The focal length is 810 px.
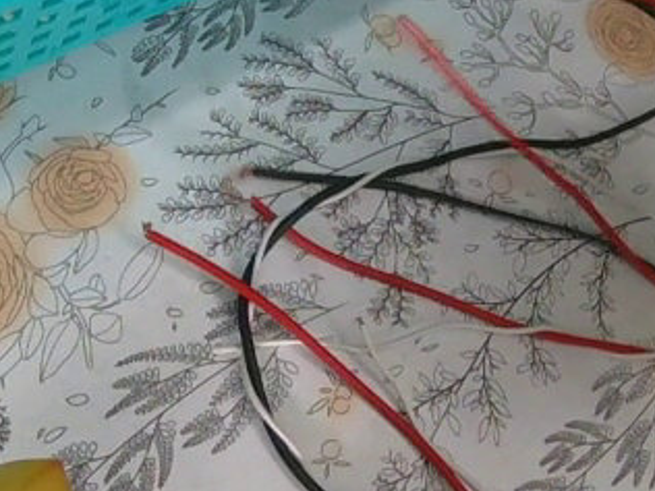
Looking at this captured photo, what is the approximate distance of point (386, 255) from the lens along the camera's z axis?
258 mm

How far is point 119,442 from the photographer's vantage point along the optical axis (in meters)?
0.219

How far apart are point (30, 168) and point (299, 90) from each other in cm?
8.8

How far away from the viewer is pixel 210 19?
0.870 ft

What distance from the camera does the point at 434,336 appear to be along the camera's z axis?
254 millimetres

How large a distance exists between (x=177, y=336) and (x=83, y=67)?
88 mm

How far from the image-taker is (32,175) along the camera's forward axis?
233mm

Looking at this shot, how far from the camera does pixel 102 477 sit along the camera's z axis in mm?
215

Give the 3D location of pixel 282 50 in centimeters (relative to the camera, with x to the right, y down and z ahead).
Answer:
(-1.5, -6.6, 26.9)

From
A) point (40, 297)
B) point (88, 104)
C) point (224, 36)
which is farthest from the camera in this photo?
point (224, 36)

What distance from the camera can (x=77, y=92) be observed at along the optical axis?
0.245 meters

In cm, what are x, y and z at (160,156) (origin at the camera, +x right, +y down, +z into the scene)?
(-5.1, -2.7, 24.6)

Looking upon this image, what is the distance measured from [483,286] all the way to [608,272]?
0.163ft

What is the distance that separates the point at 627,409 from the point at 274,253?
12.7cm

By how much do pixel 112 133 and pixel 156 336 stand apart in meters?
0.063

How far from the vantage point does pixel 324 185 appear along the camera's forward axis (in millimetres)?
259

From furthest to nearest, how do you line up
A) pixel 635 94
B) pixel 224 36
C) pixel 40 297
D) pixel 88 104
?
pixel 635 94, pixel 224 36, pixel 88 104, pixel 40 297

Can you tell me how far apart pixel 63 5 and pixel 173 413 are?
0.363 feet

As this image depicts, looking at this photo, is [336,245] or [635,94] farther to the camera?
[635,94]

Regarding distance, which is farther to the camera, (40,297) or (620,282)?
(620,282)

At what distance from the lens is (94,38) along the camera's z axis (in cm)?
24.0

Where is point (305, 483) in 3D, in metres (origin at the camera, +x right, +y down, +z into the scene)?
(-0.006, 0.066, 0.228)

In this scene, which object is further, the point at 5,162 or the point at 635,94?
the point at 635,94
